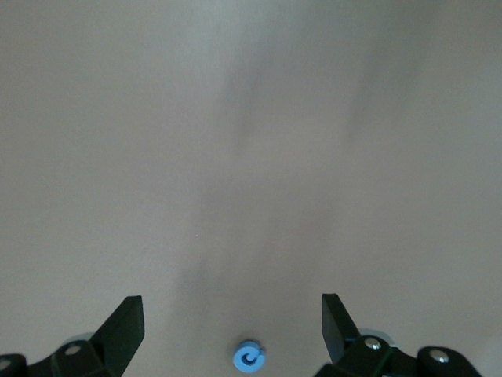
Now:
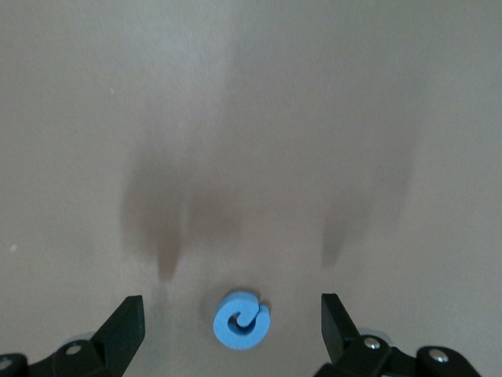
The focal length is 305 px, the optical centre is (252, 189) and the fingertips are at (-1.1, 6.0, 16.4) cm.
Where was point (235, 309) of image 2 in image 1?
[245, 352]
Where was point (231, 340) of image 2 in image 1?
[243, 368]
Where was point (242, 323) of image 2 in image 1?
[249, 359]
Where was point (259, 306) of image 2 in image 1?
[259, 350]
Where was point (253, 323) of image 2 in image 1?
[256, 359]
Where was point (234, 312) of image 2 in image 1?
[244, 354]
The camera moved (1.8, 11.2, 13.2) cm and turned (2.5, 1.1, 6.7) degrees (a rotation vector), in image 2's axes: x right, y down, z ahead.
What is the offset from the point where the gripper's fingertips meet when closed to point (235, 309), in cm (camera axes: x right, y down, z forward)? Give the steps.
In image 1: (245, 352)
Lens distortion: small
Corrected for the turn = (245, 352) rotated by (-2.5, -1.1, -6.7) degrees = (259, 370)
Disparity in y = 370 − 309 = 61 px
Pixels from centre = 370 − 189 = 181 px
Depth = (focal length × move down − pixels from centre × move ahead) / disparity = (305 × 11.2 − 181 × 13.2) / 61 = (3416 − 2389.2) / 61 = 1026.8 / 61 = 16.8 cm
Right of the camera = (x − centre x) × depth / focal length = (235 − 252) × 16.8 / 305 = -0.9 cm
Down from the camera = (y − centre y) × depth / focal length = (309 − 189) × 16.8 / 305 = 6.6 cm
From the fingertips = (right, down, depth) − fingertips = (-0.9, 6.6, 16.8) − (-1.1, 6.0, 16.4) = (0.2, 0.6, 0.4) cm
Between the fingers? yes
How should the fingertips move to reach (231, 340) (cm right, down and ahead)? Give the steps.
In image 1: (243, 368)
Lens distortion: small
Corrected for the turn = (243, 368) rotated by (-2.5, -1.1, -6.7) degrees = (259, 387)
Disparity in y = 387 − 340 = 47 px
Pixels from centre = 387 − 189 = 198 px
Depth = (focal length × move down − pixels from centre × move ahead) / disparity = (305 × 11.2 − 198 × 13.2) / 47 = (3416 − 2613.6) / 47 = 802.4 / 47 = 17.1 cm
Right of the camera = (x − centre x) × depth / focal length = (231 − 252) × 17.1 / 305 = -1.2 cm
Down from the camera = (y − centre y) × depth / focal length = (340 − 189) × 17.1 / 305 = 8.5 cm
From the fingertips = (right, down, depth) − fingertips = (-1.2, 8.5, 17.1) − (-1.1, 6.0, 16.4) = (-0.1, 2.5, 0.7) cm
Between the fingers? no
